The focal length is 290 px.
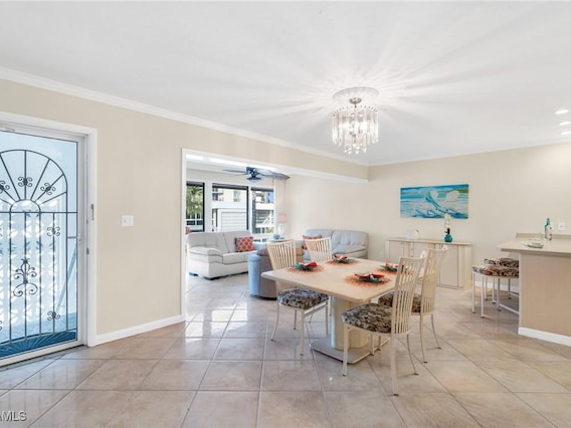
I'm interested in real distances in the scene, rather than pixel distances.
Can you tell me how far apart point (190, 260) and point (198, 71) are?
4469 mm

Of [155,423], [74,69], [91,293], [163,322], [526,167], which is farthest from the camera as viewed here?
[526,167]

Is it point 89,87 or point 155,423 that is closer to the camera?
point 155,423

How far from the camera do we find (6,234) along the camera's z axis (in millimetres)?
2472

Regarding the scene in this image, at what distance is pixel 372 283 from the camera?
249 cm

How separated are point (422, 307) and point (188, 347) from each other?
2245 millimetres

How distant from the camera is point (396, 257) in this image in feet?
19.3

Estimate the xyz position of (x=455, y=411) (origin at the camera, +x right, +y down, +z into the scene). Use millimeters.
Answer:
(1137, 1322, 1982)

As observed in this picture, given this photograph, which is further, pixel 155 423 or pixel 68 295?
pixel 68 295

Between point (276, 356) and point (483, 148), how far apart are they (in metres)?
4.90

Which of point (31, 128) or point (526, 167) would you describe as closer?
point (31, 128)

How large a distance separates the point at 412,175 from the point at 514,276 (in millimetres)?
2836

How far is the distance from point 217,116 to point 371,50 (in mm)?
1967

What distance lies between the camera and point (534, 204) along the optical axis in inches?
188

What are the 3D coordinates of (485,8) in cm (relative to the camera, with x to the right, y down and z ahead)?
(110, -114, 164)

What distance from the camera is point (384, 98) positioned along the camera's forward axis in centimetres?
289

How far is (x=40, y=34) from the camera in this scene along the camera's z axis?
186 centimetres

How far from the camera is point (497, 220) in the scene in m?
5.11

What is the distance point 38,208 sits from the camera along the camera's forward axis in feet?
8.66

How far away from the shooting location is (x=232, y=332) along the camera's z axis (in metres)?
3.24

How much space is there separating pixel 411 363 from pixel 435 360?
0.29m

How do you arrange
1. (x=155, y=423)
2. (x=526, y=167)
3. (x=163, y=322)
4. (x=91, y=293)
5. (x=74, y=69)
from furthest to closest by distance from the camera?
(x=526, y=167), (x=163, y=322), (x=91, y=293), (x=74, y=69), (x=155, y=423)

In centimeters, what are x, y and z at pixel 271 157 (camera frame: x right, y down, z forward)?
(-21, -87, 445)
